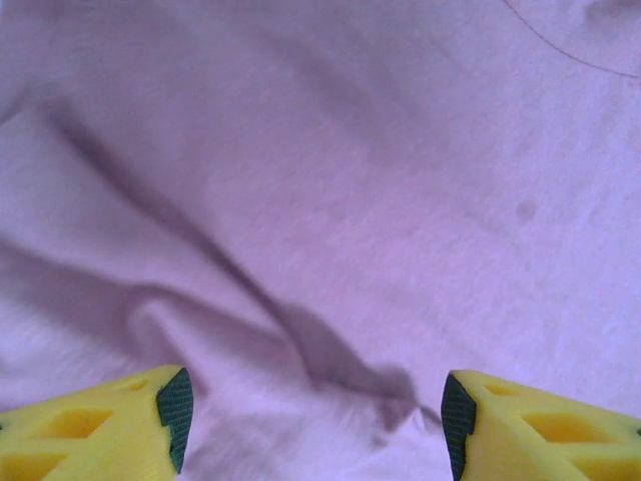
Prompt: Along the gripper's axis, how far is the soft diagonal wrinkle located at (249, 291) ahead of the jaws (centimeters)? Roughly is fine. Digits only.
Response: 6

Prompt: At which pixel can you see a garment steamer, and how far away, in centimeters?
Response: Garment steamer not found

